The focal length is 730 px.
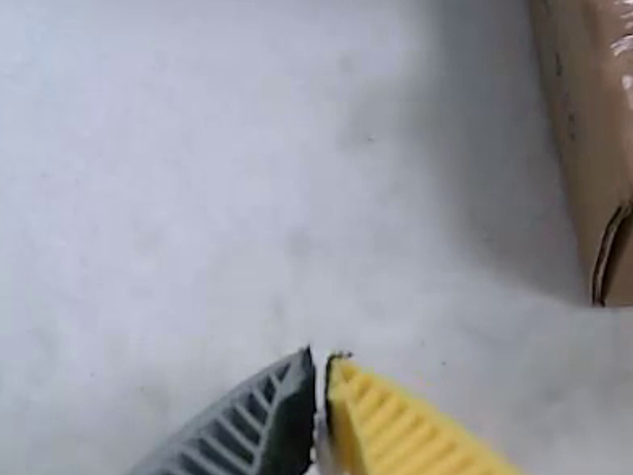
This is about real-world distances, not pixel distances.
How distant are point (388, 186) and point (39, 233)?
11.4 cm

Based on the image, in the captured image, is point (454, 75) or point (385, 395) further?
point (454, 75)

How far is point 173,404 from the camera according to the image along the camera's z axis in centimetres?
20.2

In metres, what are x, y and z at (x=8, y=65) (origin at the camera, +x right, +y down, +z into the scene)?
(-0.118, -0.066, 0.291)

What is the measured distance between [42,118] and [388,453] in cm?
21.1

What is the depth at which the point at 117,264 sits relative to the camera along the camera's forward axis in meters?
0.231

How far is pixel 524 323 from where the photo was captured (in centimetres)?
19.7

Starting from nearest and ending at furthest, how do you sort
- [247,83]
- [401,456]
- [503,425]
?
[401,456] → [503,425] → [247,83]

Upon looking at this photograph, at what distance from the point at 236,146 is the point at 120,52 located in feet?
0.235

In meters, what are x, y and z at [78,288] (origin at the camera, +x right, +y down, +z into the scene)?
(-0.072, 0.015, 0.228)

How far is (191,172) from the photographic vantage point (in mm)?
247

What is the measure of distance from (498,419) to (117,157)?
154 mm

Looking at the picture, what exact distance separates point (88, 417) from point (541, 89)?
0.172 meters

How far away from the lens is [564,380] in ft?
0.612

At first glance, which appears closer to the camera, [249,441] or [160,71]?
[249,441]

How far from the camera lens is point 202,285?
0.222 meters

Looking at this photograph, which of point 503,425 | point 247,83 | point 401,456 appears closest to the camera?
point 401,456

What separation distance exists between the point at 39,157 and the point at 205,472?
0.190 meters

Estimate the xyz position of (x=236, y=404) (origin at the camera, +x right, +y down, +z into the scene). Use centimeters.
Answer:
(-1.2, 2.6, 11.4)

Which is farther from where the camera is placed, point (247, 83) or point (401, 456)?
point (247, 83)

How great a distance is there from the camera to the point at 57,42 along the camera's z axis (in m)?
0.293

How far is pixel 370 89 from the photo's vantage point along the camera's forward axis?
0.252 m

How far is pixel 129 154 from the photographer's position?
0.255 m
